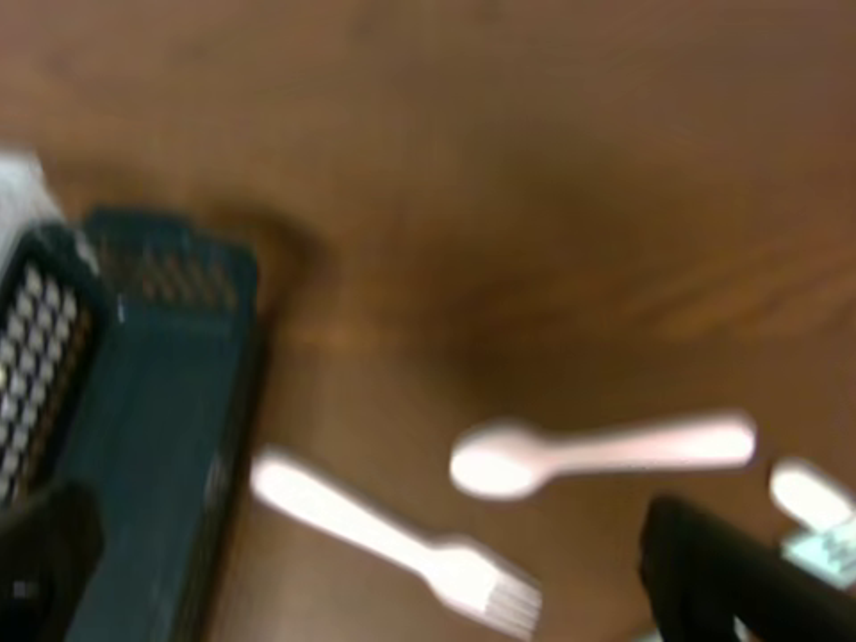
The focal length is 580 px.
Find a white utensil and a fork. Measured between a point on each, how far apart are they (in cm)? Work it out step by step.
White utensil: pixel (507, 457), depth ≈ 30.6 cm
Fork: pixel (484, 589), depth ≈ 28.8 cm
Difference in the image plane ≈ 6.4 cm
Depth difference = 30.6 − 28.8 = 1.8 cm
Distance = √(difference in the image plane² + depth difference²) = √(6.4² + 1.8²) = 6.6 cm
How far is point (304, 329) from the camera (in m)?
0.347
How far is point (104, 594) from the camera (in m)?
0.299
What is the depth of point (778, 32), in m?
0.400
